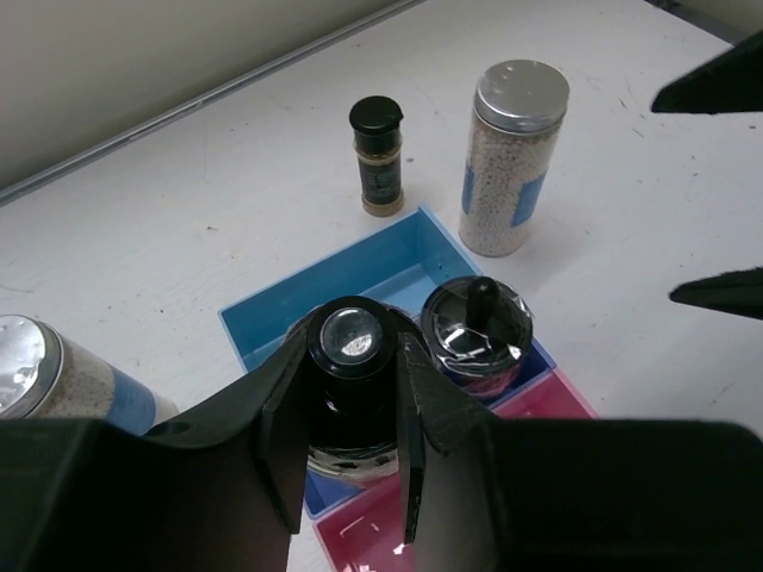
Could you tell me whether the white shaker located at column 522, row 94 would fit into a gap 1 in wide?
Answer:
No
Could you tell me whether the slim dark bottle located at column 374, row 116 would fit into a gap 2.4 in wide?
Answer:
Yes
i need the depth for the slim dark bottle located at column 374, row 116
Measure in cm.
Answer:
35.6
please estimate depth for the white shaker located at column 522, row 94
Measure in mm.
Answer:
289
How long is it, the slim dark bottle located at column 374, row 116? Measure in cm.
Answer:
10.7
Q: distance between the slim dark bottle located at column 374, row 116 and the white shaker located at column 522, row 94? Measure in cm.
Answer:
11.4
